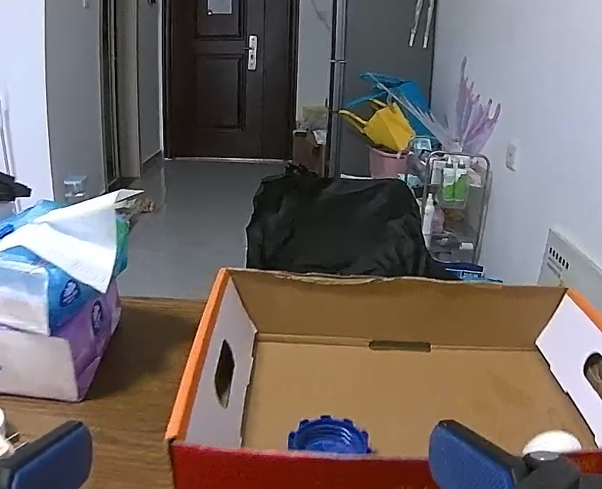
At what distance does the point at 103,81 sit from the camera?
3.33 m

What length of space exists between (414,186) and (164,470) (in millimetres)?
1945

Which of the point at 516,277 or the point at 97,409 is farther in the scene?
the point at 516,277

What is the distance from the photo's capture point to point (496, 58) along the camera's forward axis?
1.88 m

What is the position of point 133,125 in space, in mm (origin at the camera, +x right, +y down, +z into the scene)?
(-1235, -908, 3772)

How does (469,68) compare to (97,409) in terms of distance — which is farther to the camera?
(469,68)

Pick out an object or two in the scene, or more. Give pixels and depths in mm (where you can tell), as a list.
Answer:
- white ball [552,443]
- brown tabletop [122,390]: 396 mm
- blue ridged cap [327,436]: 331 mm

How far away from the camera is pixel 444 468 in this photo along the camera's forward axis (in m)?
0.12

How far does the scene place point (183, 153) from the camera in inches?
185.46

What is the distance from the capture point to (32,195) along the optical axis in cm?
255.0

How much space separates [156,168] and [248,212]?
4.747ft

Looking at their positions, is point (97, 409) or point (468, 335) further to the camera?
point (468, 335)

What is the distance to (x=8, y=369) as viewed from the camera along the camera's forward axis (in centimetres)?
36.0

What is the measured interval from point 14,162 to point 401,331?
102.04 inches

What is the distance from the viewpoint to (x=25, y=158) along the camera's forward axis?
246.9 cm

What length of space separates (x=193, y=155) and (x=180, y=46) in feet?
3.32

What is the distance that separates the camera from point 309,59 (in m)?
4.47

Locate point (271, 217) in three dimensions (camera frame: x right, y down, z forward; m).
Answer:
(-0.082, -0.074, 1.474)
